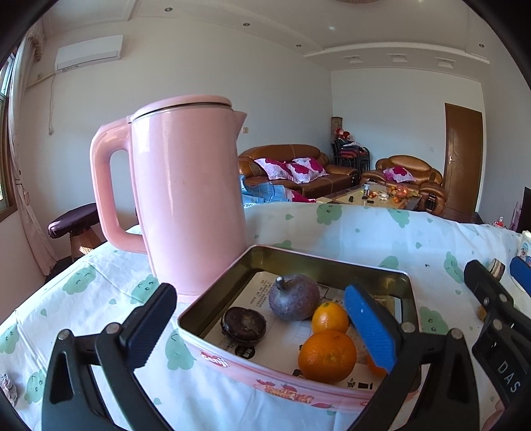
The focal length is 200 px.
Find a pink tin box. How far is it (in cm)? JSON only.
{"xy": [233, 289], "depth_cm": 23.1}
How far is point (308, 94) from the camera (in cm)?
327.9
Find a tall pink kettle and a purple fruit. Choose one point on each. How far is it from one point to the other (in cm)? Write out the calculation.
Tall pink kettle: pixel (179, 143), depth ≈ 16.5 cm
Purple fruit: pixel (294, 295), depth ≈ 17.8 cm
Offset in the image plane ≈ 17.5 cm
Depth offset = 17.8 − 16.5 = 1.3 cm
Straight-line distance = √(offset in the image plane² + depth offset²) = √(17.5² + 1.3²) = 17.5 cm
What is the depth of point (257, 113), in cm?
270.0
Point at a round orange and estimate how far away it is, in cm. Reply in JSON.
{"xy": [327, 356], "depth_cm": 11.9}
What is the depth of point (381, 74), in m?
2.751
